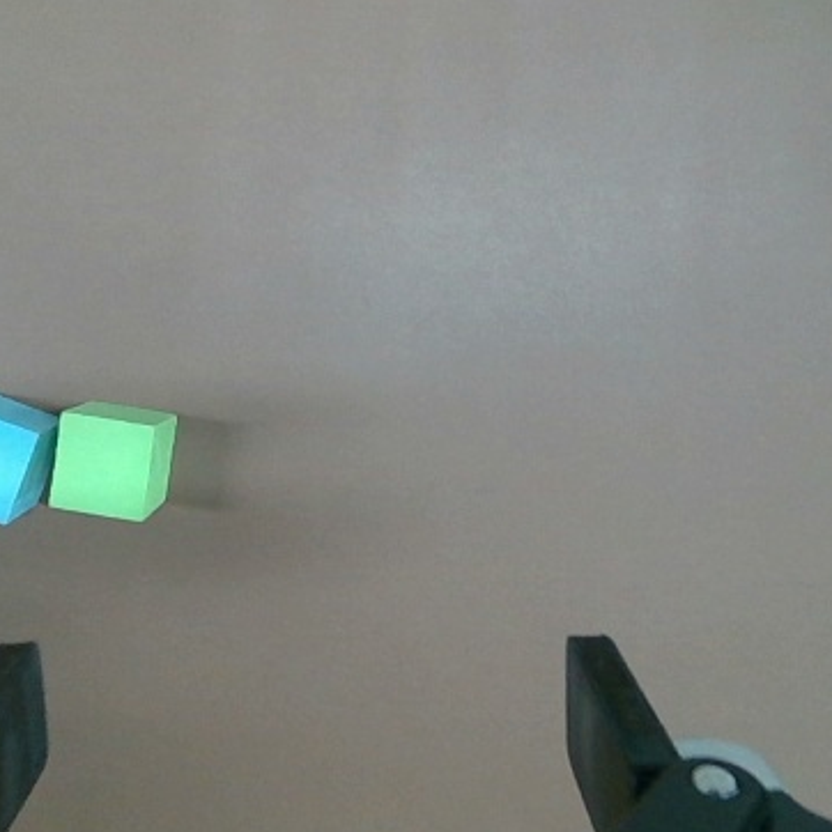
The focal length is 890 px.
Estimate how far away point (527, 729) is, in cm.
61.7
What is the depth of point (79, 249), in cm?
60.2
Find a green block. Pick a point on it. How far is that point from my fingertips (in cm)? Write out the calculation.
Where the fingertips would meet: pixel (307, 651), depth ≈ 16.4 cm
Green block: pixel (113, 449), depth ≈ 54.4 cm
Forward = object depth − fingertip depth = 54.4 − 16.4 = 38.0 cm
Right of the fingertips ≈ -14.4 cm
Down from the fingertips ≈ 1.5 cm
Straight-line distance = √(forward² + right² + down²) = √(38.0² + (-14.4)² + 1.5²) = 40.7 cm
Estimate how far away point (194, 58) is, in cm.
60.1
